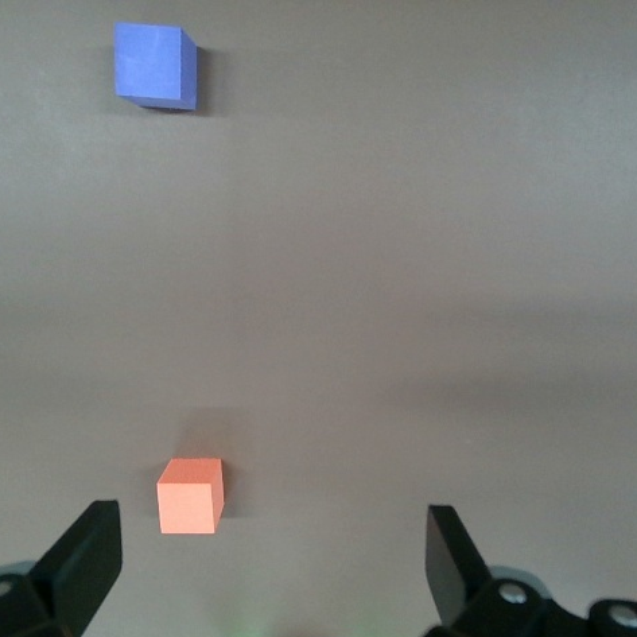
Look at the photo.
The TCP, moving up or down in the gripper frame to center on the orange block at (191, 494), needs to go 0.17 m down.
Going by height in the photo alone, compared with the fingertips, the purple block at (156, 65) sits higher.
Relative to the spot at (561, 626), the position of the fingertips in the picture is higher.
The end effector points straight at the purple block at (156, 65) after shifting 0.13 m left and 0.25 m up.
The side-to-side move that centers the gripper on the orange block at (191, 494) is 0.12 m left.
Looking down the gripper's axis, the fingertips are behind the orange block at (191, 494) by 0.39 m.
